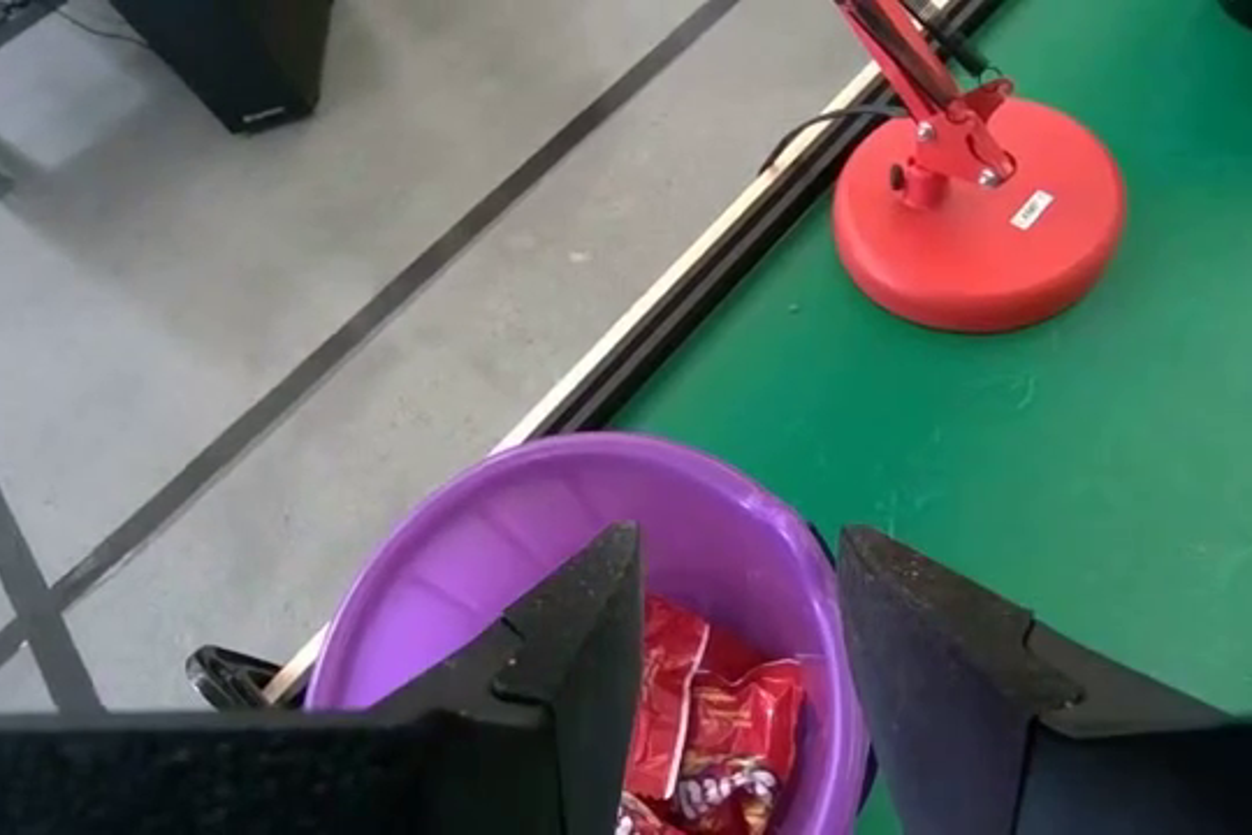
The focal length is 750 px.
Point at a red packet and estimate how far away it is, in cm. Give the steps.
Location: (747, 710)
Edges: (689, 738), (794, 755)
Size in the image = √((794 − 689)² + (755 − 738)²) = 106 px
Real size ≈ 3.7 cm
Depth = focal length × real size / size in the image = 750 × 3.7 / 106 = 26.2 cm
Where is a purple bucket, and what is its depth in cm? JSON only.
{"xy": [738, 564], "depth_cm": 26.1}
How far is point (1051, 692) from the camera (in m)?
0.06
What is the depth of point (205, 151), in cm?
206.1
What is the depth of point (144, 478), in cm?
156.7
